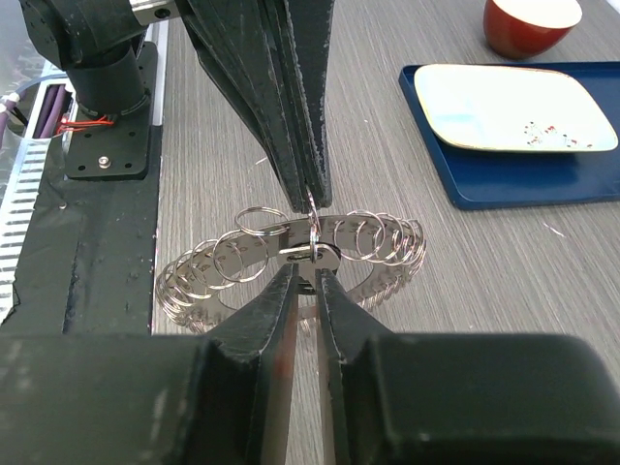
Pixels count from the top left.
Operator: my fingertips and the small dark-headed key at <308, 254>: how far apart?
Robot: About 12 mm.
